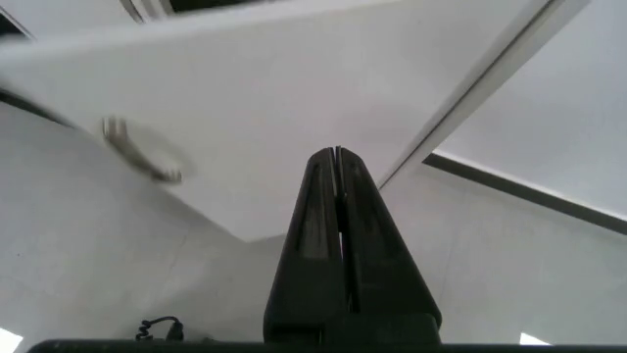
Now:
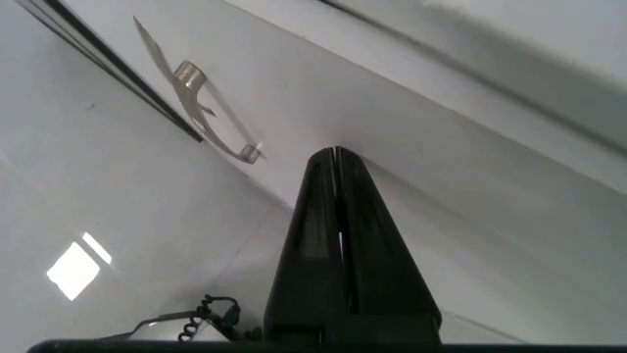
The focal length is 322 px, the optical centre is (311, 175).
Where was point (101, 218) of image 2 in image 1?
[18, 253]
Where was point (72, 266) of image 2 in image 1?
out of view
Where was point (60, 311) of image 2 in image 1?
out of view
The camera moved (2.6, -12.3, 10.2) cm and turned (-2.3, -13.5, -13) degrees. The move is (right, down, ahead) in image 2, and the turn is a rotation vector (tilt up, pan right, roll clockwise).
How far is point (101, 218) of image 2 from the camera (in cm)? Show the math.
In image 1: (18, 253)
Lens distortion: small
Corrected for the turn = (18, 253) rotated by (2.3, 13.5, 13) degrees = (128, 179)
Parallax in y = 179 − 218 = -39 px
Pixels from centre = 179 − 175 = 4 px
Depth = (focal length × move down − pixels from centre × move ahead) ÷ parallax = (322 × (-12.3) − 4 × 10.2) ÷ (-39) = (-3960.6 − 40.8) ÷ (-39) = -4001.4 ÷ (-39) = 102.6 cm
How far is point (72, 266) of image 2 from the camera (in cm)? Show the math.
In image 1: out of view, so can't triangulate
Depth by eye ≈ 100.0 cm
